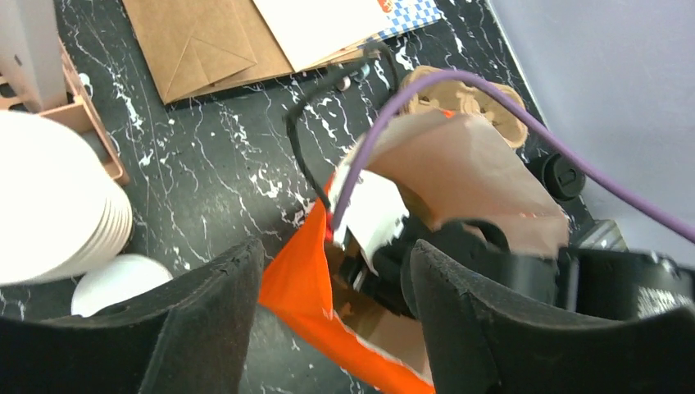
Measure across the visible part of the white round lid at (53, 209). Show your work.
Physical span ≈ 7.8 cm
Edges: (53, 121), (53, 268)
Apparent span = 268 - 121 = 147 px
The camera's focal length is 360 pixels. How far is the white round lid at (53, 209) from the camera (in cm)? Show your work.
Distance = focal length × physical span / apparent span = 360 × 7.8 / 147 = 19.1 cm
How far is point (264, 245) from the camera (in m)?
0.45
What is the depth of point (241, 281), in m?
0.12
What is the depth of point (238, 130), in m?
0.45
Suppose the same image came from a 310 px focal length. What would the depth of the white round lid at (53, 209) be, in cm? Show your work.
Distance = focal length × physical span / apparent span = 310 × 7.8 / 147 = 16.4 cm
